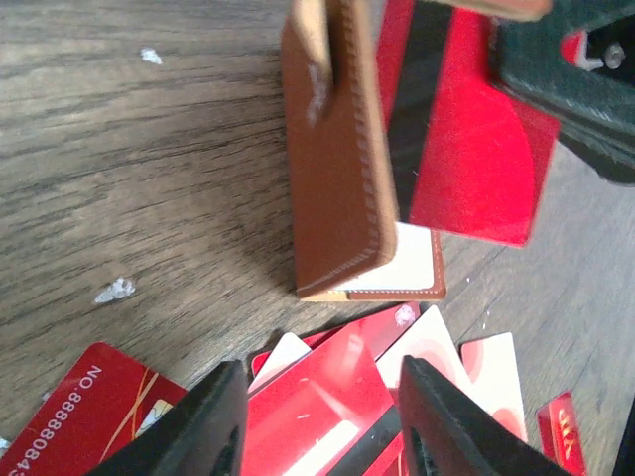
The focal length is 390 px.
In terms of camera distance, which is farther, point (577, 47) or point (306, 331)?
point (306, 331)

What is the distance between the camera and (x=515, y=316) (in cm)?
23.7

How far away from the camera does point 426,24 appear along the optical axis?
0.301 feet

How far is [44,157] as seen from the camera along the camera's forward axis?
101 mm

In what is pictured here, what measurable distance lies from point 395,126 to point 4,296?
0.102 metres

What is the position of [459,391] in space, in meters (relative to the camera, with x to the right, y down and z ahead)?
(0.027, 0.029, 0.074)

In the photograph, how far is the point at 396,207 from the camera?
9.7 cm

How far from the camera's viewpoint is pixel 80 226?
0.339 ft

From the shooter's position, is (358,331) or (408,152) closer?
(408,152)

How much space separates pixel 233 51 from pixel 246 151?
39 millimetres

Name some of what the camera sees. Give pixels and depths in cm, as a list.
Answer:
- brown card holder (337, 169): 9.7 cm

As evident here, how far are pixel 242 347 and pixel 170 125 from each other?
2.95 inches

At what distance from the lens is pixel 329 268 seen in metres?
0.106

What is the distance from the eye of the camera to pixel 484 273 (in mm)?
223

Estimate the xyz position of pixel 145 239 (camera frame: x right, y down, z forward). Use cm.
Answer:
(-5.1, -0.1, 11.3)

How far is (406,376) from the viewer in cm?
9.1

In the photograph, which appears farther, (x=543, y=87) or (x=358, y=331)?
(x=358, y=331)

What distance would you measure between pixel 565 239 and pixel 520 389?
14.1 cm
